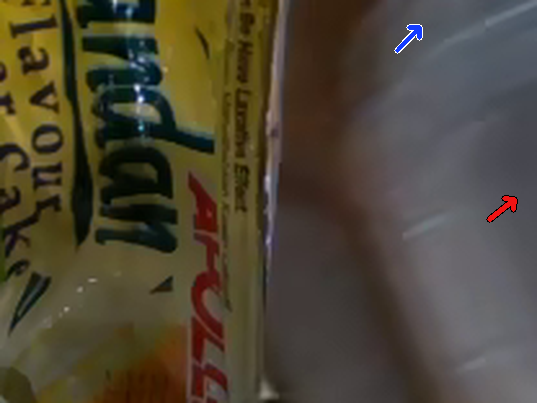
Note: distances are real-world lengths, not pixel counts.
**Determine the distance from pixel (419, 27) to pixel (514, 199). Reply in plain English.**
0.068 meters

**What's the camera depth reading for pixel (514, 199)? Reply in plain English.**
Approximately 0.274 meters.

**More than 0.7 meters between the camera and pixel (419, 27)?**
No.

